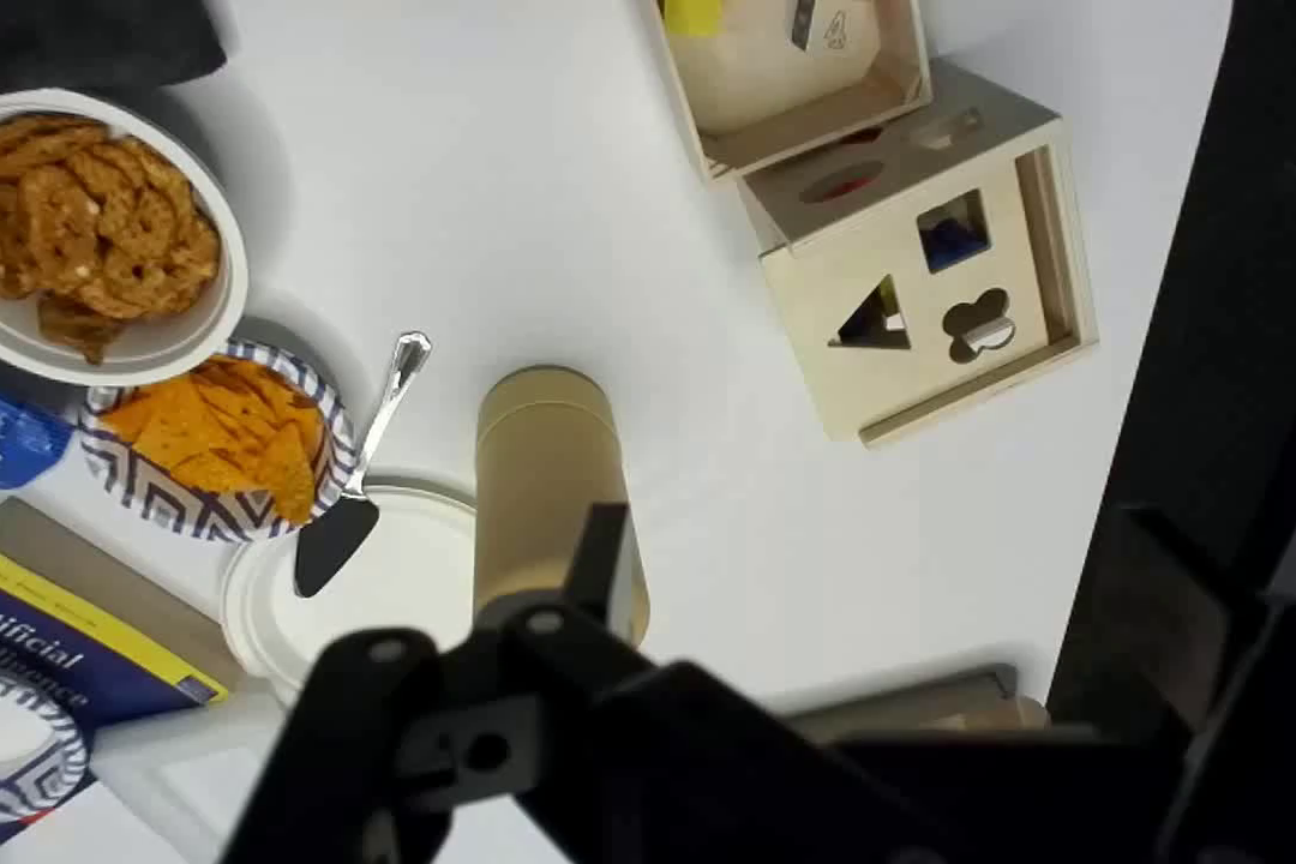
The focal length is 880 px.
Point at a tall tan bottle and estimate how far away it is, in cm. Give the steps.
Pixel: (547, 442)
Edge pixels: (477, 491), (626, 493)
Apparent size = sqrt((626 - 477)^2 + (493 - 491)^2) = 149 px
True size ≈ 8.7 cm
Distance = focal length * true size / apparent size = 880 * 8.7 / 149 = 51.4 cm
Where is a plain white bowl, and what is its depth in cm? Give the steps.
Pixel: (157, 349)
Edge pixels: (84, 96), (84, 384)
Apparent size = 384 - 96 = 288 px
True size ≈ 14.8 cm
Distance = focal length * true size / apparent size = 880 * 14.8 / 288 = 45.2 cm
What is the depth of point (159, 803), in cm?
66.4
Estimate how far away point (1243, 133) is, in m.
1.481
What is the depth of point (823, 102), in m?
0.504
